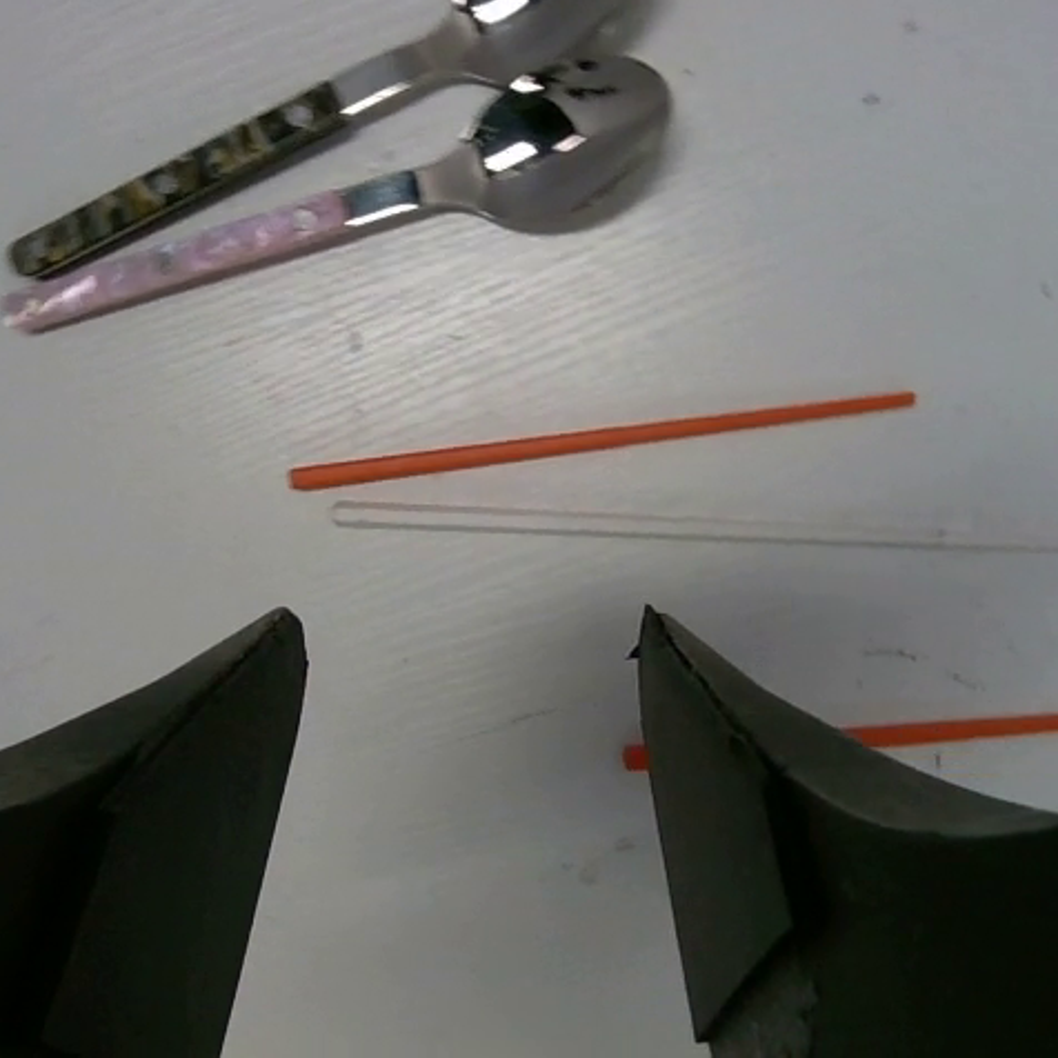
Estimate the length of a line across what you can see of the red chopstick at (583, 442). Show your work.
True size ~ 18.9 cm
Endpoints: (289, 480), (915, 401)
Apparent size = sqrt((915 - 289)**2 + (480 - 401)**2) = 631 px
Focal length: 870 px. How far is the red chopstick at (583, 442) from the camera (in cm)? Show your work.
Depth = focal length * true size / apparent size = 870 * 18.9 / 631 = 26.1 cm
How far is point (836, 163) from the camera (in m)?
0.248
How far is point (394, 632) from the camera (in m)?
0.277
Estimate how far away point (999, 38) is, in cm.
24.0
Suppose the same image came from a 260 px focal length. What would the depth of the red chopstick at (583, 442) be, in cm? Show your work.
Depth = focal length * true size / apparent size = 260 * 18.9 / 631 = 7.8 cm
